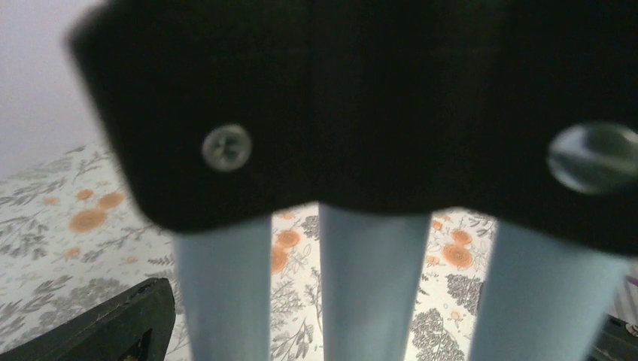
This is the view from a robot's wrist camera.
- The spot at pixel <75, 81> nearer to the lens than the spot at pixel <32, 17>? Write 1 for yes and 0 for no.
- 0
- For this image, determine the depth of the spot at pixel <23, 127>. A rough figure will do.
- 45 cm
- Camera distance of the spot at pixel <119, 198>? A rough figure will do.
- 45 cm
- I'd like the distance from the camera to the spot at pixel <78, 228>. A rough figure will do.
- 40 cm
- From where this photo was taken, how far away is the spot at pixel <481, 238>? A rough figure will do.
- 48 cm
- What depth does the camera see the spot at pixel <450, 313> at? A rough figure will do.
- 37 cm
